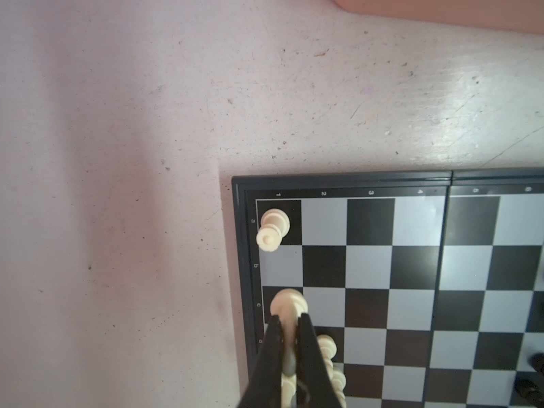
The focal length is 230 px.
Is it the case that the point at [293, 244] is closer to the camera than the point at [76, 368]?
Yes
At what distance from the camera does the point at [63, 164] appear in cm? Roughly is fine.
Around 18 centimetres
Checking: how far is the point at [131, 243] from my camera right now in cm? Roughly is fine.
Around 19 centimetres
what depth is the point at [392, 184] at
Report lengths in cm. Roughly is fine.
Around 13 centimetres
